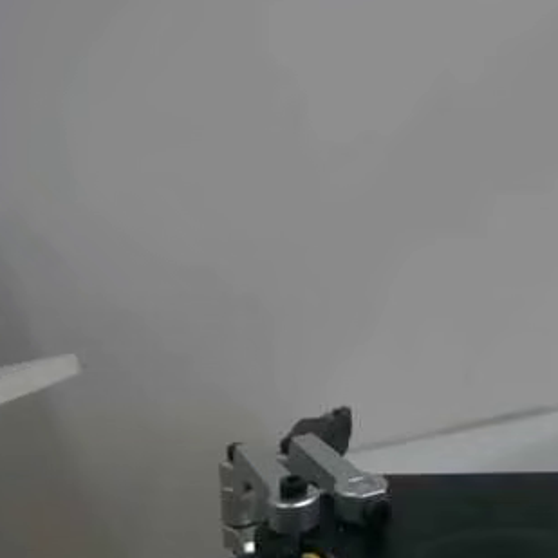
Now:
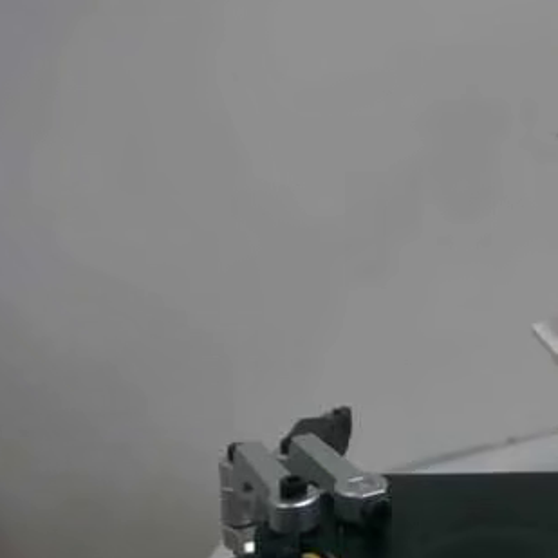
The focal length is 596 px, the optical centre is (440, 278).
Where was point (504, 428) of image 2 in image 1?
out of view
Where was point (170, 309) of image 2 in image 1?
[240, 260]
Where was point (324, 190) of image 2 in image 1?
[392, 145]
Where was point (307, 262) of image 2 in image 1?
[374, 217]
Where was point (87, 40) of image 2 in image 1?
out of view
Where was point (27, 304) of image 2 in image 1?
[108, 250]
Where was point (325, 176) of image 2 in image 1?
[394, 130]
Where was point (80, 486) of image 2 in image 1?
[153, 426]
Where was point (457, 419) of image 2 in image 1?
[517, 379]
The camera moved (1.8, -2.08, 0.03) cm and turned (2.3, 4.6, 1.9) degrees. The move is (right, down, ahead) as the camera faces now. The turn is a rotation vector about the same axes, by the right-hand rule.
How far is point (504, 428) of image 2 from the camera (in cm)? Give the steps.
Match in image 1: out of view, so can't triangulate
Depth ≈ 69.1 cm
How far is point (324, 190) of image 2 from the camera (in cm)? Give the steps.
Match in image 1: (392, 145)
Lens distortion: small
Without the rotation = (392, 145) rotated by (-2.3, -4.6, -1.9) degrees = (340, 171)
Parallax in y = 171 - 190 = -19 px
Pixels from centre = 171 - 278 = -107 px
Depth = (focal length * move down - pixels from centre * move ahead) / parallax = (596 * (-2.08) - (-107) * 0.03) / (-19) = (-1239.68 - (-3.21)) / (-19) = -1236.47 / (-19) = 65.1 cm
